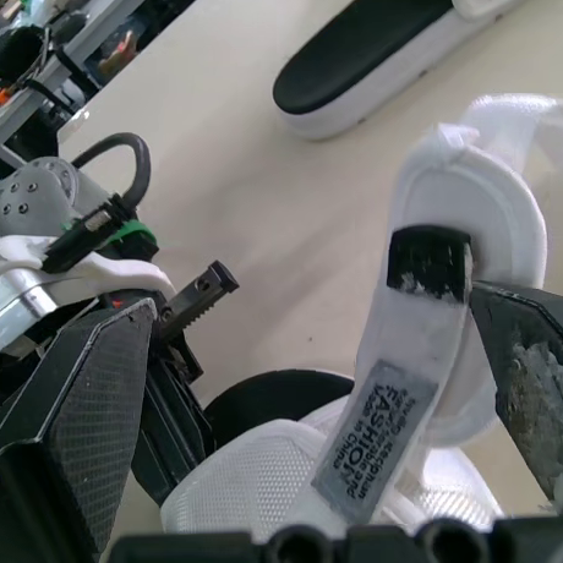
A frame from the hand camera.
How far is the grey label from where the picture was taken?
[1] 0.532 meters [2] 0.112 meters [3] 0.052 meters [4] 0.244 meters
[2]
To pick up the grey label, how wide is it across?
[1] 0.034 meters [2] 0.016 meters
[2]
